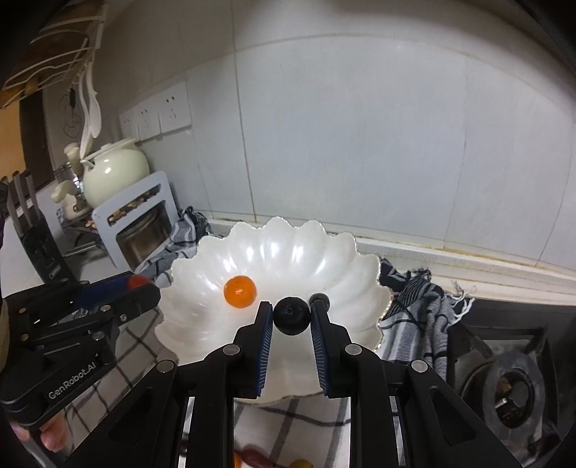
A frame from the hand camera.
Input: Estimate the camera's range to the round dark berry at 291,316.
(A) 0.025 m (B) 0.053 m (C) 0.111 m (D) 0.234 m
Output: C
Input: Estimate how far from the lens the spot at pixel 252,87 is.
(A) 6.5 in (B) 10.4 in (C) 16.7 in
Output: B
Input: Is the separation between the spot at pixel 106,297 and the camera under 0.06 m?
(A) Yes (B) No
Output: B
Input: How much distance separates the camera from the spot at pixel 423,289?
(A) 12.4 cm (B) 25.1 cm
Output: B
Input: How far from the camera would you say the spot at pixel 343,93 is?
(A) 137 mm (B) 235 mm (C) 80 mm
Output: B
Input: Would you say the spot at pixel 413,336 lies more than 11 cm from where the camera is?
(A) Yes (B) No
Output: A
